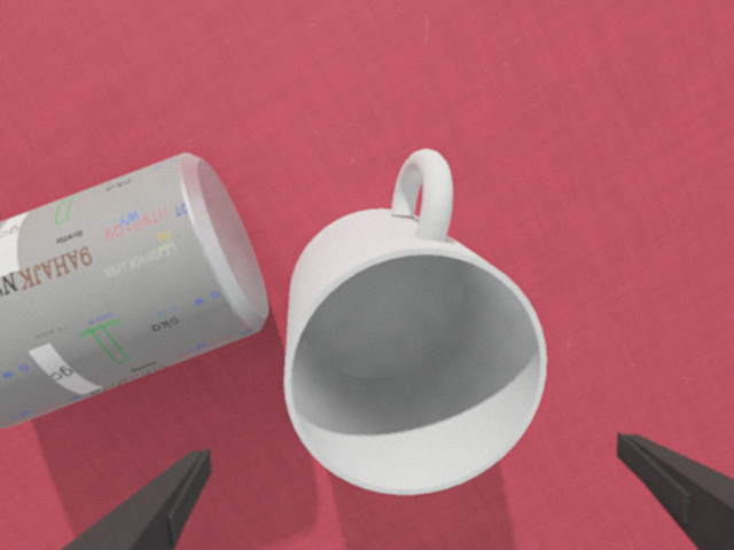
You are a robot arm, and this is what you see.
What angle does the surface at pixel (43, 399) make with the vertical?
47 degrees.
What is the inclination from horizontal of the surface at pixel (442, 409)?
90 degrees.
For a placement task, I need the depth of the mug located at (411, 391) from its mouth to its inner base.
8.9 cm.
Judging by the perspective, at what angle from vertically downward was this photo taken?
16 degrees.
